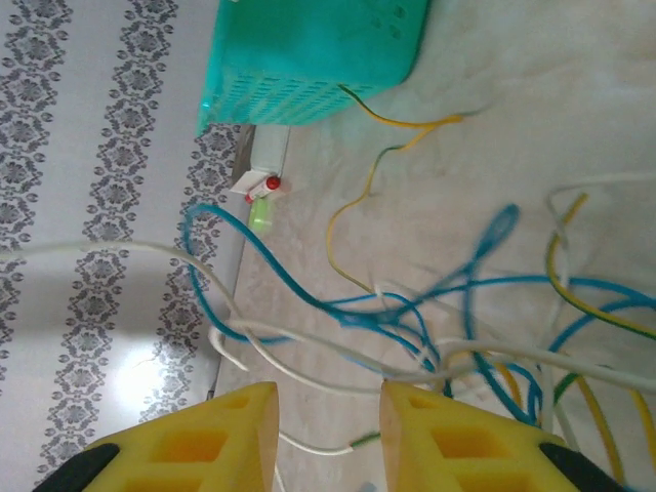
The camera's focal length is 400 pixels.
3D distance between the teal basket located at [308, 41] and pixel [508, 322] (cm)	14.6
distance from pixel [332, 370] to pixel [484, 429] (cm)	18.7
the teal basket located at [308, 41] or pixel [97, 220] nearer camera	teal basket located at [308, 41]
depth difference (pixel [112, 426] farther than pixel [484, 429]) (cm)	58.9
